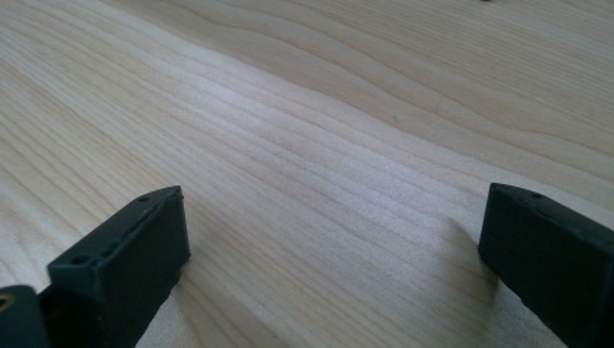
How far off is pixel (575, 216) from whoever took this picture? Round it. Around 6 centimeters.
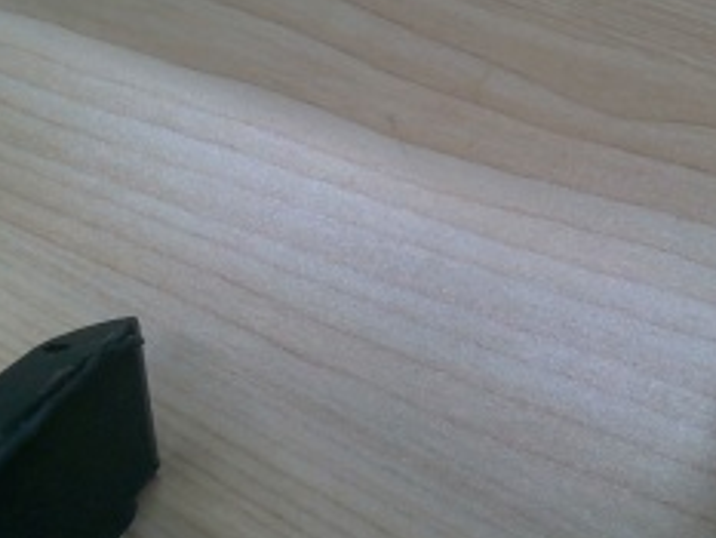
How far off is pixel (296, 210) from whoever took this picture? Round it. Around 12 centimeters.
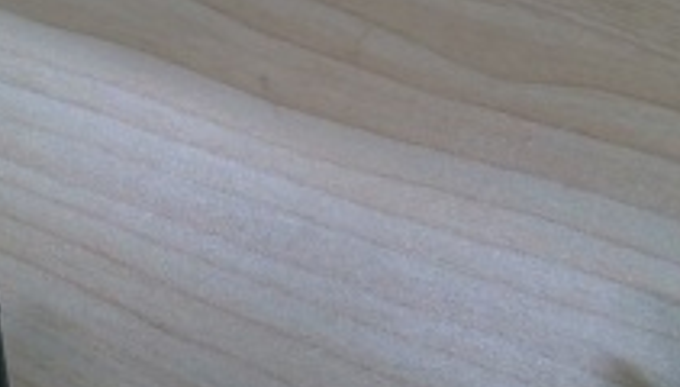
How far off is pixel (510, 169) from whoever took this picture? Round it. Around 12 centimeters.
